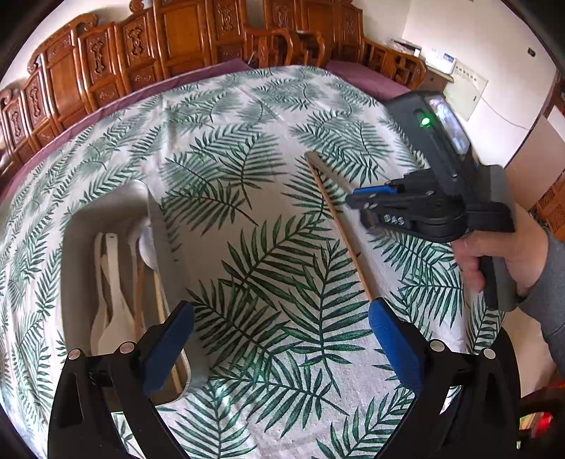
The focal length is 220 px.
Input: what is distance of the tray seen at (105, 226) to the camera
Measure in mm. Roughly is fine.
Output: 199mm
Input: What's the distance from my viewpoint to the spot at pixel (286, 393)? Measure in mm. Roughly is fine.
Output: 150mm
Input: Going by depth from the camera, is the spot at pixel (308, 323) the nearer one relative to the spot at pixel (360, 131)?
Output: yes
